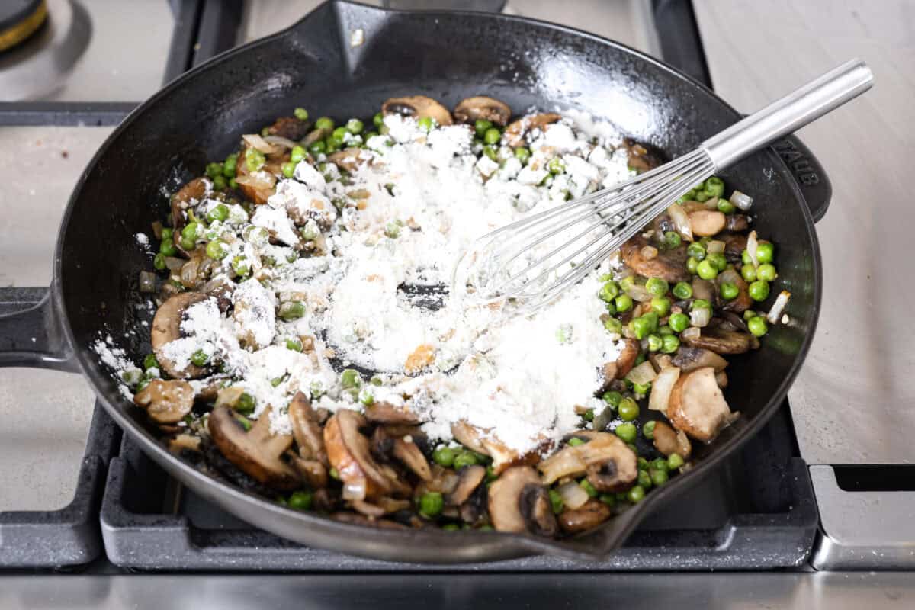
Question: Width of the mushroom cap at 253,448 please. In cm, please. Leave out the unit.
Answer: 2.5

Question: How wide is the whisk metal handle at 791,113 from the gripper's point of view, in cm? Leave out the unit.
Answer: 1.3

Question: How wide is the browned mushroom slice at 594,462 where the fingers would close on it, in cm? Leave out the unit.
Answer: 2.1

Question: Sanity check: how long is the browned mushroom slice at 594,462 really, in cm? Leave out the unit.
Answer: 3.7

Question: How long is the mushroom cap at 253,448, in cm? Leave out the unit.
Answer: 4.2

